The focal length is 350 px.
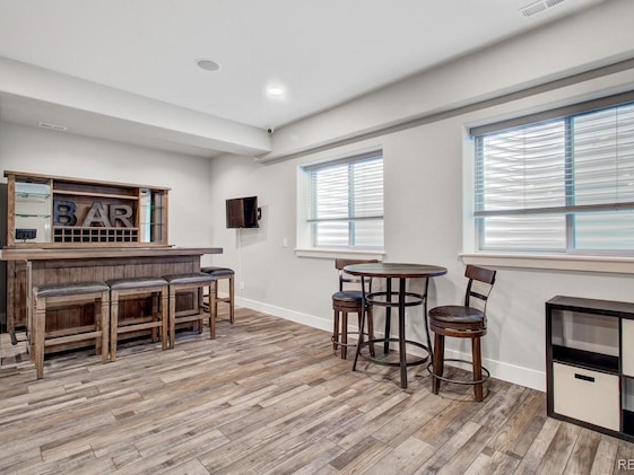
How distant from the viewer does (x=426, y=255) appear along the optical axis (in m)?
3.30

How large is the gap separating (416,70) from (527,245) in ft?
6.00

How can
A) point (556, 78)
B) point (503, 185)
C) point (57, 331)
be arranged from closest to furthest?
point (556, 78) < point (503, 185) < point (57, 331)

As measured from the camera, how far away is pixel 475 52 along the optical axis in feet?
9.32

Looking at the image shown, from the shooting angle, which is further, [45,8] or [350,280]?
[350,280]

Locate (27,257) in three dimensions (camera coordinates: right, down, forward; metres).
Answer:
(-2.43, 0.17, 3.03)

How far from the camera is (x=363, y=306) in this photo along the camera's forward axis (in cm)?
309

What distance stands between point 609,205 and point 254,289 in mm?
4470

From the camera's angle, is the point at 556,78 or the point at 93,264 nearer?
the point at 556,78

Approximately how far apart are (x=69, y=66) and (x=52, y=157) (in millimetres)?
2383

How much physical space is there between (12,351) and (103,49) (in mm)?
3109

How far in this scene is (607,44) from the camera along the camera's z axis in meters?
2.20

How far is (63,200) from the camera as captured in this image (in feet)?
16.4

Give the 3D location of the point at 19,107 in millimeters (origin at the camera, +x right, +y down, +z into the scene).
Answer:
(-2859, -1253, 3478)

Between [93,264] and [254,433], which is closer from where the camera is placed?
[254,433]

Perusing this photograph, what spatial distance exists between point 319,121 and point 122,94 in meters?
2.12

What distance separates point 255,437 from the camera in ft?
6.79

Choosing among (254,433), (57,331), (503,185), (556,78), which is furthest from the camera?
(57,331)

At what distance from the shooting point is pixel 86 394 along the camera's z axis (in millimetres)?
2646

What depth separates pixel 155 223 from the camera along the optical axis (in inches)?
225

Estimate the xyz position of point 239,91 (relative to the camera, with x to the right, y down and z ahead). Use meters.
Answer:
(-0.82, -1.54, 3.73)

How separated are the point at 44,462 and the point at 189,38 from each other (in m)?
2.90

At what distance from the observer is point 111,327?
335 cm
